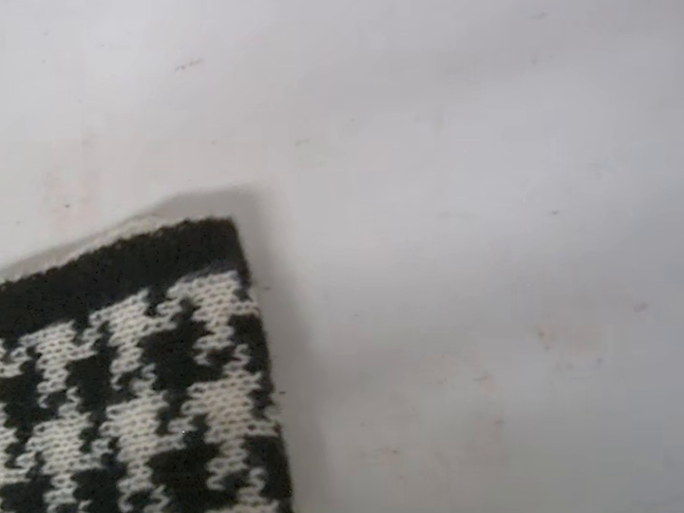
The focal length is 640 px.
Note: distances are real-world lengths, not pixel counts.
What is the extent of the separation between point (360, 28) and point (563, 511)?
0.12m

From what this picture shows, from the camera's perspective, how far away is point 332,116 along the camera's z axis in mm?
181

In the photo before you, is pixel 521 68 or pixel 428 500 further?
pixel 521 68

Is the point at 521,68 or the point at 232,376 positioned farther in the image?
the point at 521,68

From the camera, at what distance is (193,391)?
5.37 inches

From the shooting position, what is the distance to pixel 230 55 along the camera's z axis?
0.638 feet

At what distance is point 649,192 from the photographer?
6.34 inches

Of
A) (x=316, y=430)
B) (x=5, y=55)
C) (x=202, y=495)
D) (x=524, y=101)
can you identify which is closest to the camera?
(x=202, y=495)

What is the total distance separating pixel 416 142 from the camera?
174mm

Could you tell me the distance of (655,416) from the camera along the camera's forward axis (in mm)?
145

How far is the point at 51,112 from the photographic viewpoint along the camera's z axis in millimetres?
202

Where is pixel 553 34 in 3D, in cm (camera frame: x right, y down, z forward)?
(4.4, -4.5, 17.8)

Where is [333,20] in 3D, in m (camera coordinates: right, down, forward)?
(-0.005, -0.058, 0.191)

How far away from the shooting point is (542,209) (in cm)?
16.3

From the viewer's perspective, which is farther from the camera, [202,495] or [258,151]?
[258,151]

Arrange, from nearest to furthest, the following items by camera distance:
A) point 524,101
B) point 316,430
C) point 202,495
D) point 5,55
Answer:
point 202,495 < point 316,430 < point 524,101 < point 5,55

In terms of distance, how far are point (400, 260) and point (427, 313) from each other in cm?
1.4

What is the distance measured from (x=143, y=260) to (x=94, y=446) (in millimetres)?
42

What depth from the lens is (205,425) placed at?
13.4 cm

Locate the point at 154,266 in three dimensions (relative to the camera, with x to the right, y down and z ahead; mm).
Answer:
(-43, 2, 146)

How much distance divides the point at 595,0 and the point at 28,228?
6.15 inches

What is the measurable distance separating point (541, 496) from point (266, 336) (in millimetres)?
68

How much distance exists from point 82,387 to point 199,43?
106mm
